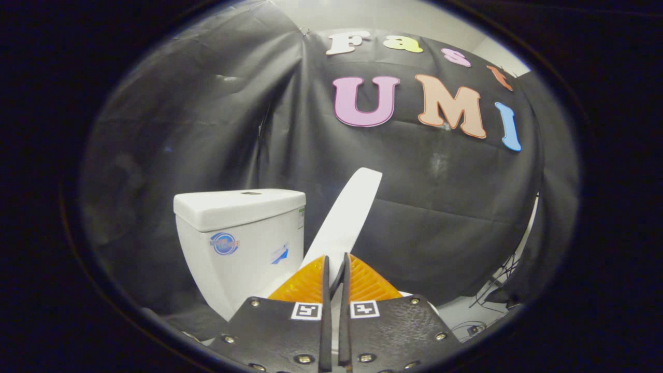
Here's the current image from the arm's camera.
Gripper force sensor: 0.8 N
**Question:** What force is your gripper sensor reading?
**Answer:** 0.8 N.

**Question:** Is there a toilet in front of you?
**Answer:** Yes, there is.

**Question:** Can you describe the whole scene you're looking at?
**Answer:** Through a round fisheye view, I see a white toilet with its lid raised, standing in front of a black cloth backdrop. Colourful letters are fixed to the cloth above it, and my gripper's fingers, with orange parts and black-and-white markers, are at the bottom. Some cables lie off to the right.

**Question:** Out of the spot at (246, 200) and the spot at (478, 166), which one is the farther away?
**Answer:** the spot at (478, 166)

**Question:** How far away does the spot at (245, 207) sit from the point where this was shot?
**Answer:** roughly 261 mm

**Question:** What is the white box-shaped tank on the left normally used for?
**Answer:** Holding water for flushing the toilet.

